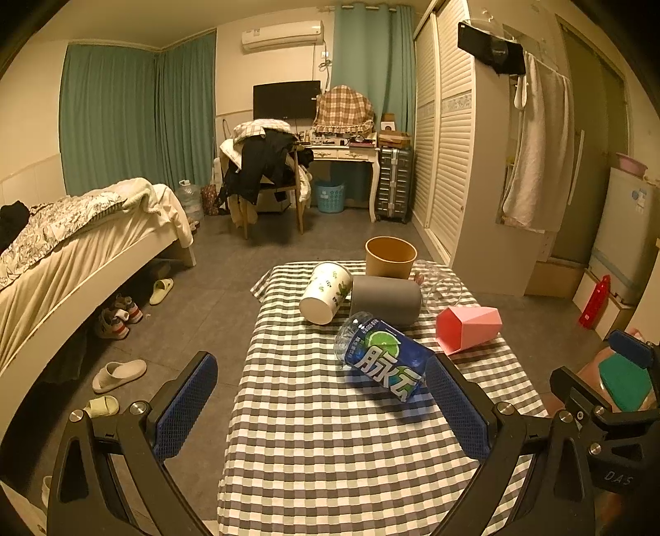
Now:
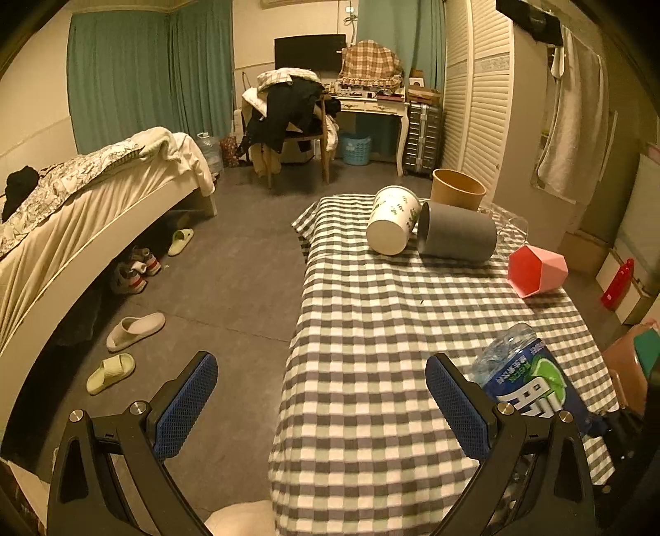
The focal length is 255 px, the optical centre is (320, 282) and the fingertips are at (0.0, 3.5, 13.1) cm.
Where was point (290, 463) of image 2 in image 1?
[224, 503]
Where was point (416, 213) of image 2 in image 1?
[346, 286]
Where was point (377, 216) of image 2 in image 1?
[307, 293]
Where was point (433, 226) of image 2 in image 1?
[355, 300]
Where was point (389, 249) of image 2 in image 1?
[320, 320]
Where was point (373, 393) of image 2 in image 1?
[289, 440]
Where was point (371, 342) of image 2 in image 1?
[292, 401]
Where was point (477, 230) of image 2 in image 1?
[399, 300]
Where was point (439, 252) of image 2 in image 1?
[367, 318]
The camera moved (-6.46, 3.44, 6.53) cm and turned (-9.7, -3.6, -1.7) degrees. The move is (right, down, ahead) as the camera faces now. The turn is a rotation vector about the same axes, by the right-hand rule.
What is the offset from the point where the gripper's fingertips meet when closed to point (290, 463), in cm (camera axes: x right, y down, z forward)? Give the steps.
Match in image 1: (224, 503)
Lens distortion: too large to triangulate
Depth by eye ~ 14.8 cm
Right of the camera ~ -2.2 cm
Down from the camera ~ 13.0 cm
From the fingertips = (right, down, depth) - fingertips = (-2.2, 13.0, 14.8) - (0.0, 3.5, 13.1) = (-2.2, 9.5, 1.7) cm
Between the fingers? no
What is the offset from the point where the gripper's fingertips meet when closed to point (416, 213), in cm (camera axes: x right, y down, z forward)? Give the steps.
Match in image 1: (346, 286)
Lens distortion: too large to triangulate
Depth by eye ~ 31.8 cm
Right of the camera ~ 13.1 cm
Down from the camera ~ -9.3 cm
From the fingertips = (right, down, depth) - fingertips = (13.1, -9.3, 31.8) - (0.0, 3.5, 13.1) = (13.1, -12.8, 18.7) cm
Between the fingers? no
